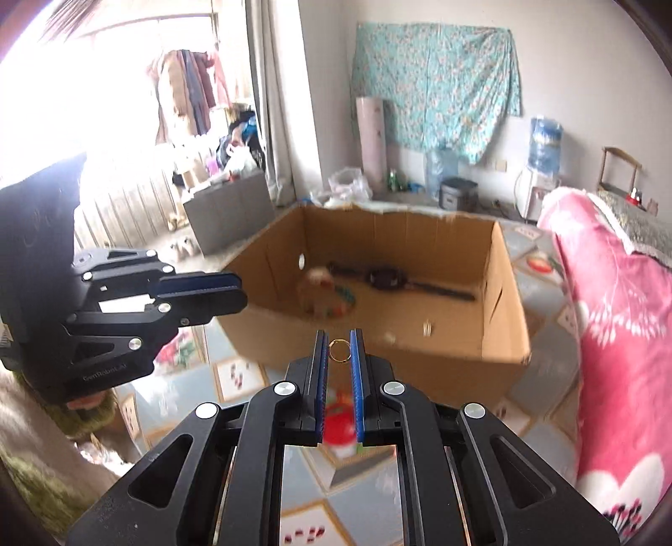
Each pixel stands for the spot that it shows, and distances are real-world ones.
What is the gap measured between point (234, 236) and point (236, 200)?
0.796ft

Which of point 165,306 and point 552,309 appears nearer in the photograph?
point 165,306

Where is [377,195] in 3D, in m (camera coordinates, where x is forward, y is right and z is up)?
(2.003, 0.280, 0.653)

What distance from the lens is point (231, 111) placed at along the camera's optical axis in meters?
2.101

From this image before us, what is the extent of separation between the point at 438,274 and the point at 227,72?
2.679m

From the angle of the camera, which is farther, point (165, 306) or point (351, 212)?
point (351, 212)

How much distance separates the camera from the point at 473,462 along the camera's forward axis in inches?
1.93

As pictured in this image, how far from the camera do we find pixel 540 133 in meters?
1.166

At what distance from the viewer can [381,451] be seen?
19.9cm

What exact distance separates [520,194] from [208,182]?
2.240 metres

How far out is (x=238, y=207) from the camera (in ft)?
4.950

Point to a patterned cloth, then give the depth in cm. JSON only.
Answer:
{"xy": [236, 374], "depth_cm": 28.8}

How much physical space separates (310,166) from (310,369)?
6.391 feet

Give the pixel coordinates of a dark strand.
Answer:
[385,279]

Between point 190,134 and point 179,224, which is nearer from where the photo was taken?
point 190,134

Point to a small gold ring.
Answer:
(339,351)

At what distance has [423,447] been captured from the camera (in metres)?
0.053

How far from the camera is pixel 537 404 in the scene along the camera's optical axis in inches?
7.63

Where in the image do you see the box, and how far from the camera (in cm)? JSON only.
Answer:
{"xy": [502, 290], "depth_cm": 21.7}

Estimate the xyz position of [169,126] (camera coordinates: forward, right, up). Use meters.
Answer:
(1.501, -1.425, 1.236)

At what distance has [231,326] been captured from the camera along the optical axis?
0.810ft

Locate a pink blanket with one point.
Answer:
(622,337)
